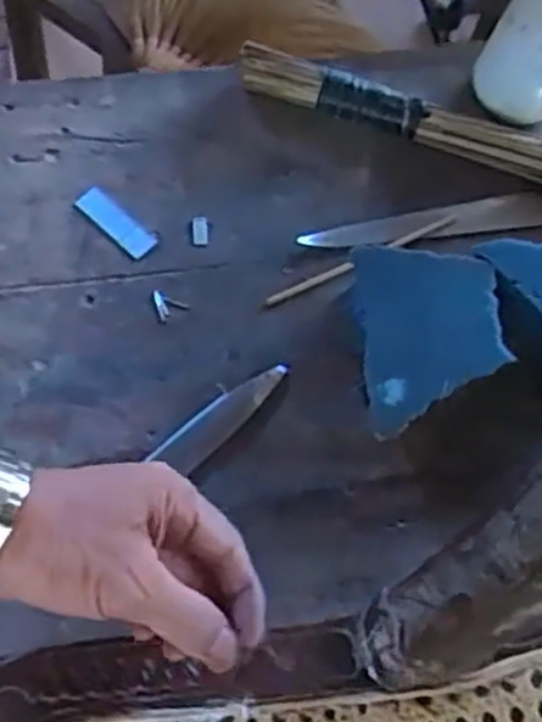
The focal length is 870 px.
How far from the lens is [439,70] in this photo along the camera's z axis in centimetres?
65.0

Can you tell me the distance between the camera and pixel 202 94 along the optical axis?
0.61m

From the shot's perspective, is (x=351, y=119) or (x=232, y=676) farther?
(x=351, y=119)

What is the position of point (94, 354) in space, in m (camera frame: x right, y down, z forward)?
(-0.109, -0.004, 0.527)

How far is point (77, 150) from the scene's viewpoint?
58.9 centimetres

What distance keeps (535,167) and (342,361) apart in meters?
0.20

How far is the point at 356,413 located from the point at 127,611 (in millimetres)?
215

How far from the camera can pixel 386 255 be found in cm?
54.8

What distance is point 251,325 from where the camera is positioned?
55.1cm

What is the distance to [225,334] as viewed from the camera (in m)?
0.55

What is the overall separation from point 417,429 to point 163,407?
153 mm

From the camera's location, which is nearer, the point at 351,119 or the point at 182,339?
the point at 182,339

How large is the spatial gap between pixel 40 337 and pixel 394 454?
22.6cm

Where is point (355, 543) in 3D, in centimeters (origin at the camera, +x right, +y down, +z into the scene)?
(4.7, 10.4, 49.9)

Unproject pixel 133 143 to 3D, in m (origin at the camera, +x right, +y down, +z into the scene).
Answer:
(-0.096, -0.152, 0.596)

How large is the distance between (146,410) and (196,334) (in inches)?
2.33

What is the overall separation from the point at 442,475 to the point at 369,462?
0.04m

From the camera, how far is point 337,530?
0.50 m

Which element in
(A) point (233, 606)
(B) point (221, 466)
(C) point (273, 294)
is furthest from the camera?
(C) point (273, 294)

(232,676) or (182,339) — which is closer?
(232,676)

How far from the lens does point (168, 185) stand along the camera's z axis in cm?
58.0

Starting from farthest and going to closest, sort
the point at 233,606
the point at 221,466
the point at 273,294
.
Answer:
the point at 273,294 > the point at 221,466 > the point at 233,606

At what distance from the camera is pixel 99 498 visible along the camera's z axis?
37.6 cm
